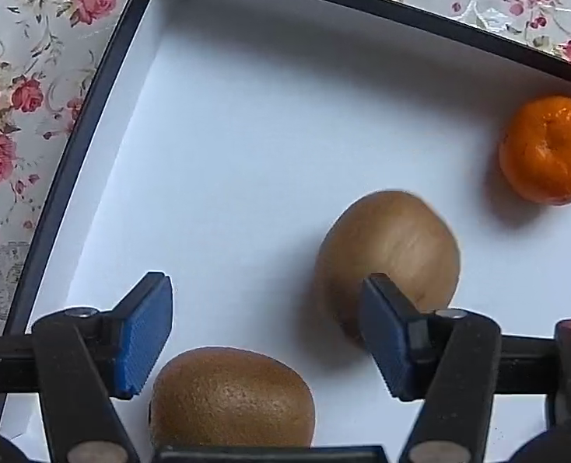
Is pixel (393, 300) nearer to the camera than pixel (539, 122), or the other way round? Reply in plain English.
Of pixel (539, 122) and pixel (393, 300), the lower depth value goes to pixel (393, 300).
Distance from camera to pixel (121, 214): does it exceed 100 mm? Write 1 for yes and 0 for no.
1
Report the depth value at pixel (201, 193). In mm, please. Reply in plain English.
Pixel (201, 193) sits 231 mm from the camera.
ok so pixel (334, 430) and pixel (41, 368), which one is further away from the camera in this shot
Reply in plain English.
Of pixel (334, 430) and pixel (41, 368), the more distant from the viewpoint is pixel (334, 430).
